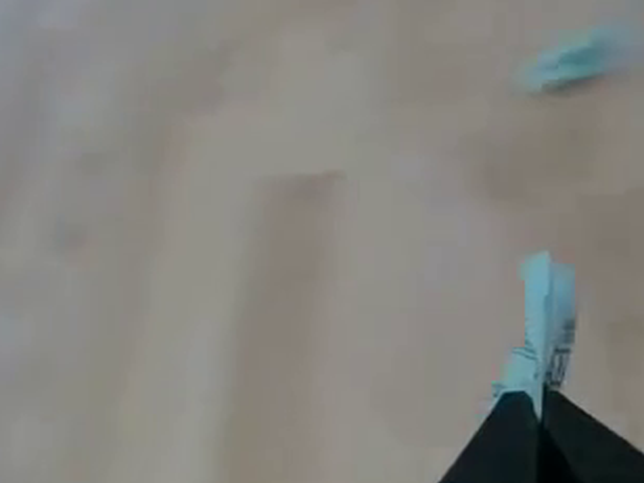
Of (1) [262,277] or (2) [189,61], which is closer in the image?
(1) [262,277]

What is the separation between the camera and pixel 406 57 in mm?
402

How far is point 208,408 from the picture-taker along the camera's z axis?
0.327m

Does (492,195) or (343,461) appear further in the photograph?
(492,195)

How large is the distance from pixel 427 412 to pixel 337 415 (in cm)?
4.1

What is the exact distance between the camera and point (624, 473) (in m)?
0.068

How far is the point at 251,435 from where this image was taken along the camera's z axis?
1.029 ft

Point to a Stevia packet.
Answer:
(542, 323)

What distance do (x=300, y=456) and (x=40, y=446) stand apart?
0.416ft

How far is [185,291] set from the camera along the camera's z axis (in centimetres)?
36.3

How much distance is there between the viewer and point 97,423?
340 mm

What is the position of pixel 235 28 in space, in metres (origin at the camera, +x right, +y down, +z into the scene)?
(-0.051, -0.131, 0.451)

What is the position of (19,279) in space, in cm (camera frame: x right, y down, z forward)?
(-15.7, 2.1, 39.8)

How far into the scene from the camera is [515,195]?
336 mm

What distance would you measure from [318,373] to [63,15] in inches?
12.59

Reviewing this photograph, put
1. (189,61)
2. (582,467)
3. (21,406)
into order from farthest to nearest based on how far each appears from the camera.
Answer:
(189,61)
(21,406)
(582,467)

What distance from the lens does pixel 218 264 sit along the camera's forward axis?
0.366 meters

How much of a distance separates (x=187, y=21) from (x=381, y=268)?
0.227m
